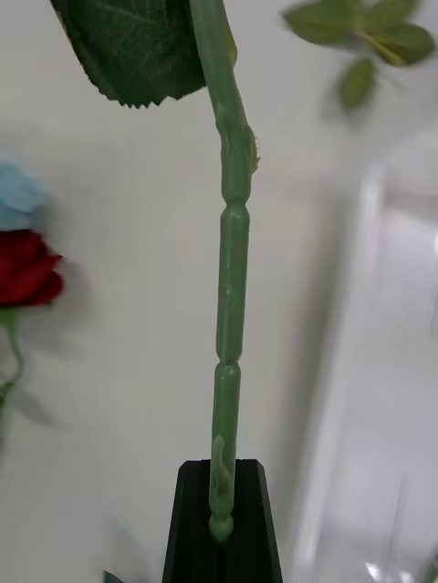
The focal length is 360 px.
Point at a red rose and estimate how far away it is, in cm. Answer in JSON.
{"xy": [26, 268], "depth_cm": 28.4}
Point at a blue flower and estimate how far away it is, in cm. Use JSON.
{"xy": [22, 199], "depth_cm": 32.0}
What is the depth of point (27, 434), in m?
0.32
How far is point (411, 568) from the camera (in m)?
0.26
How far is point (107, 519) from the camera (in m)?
0.31
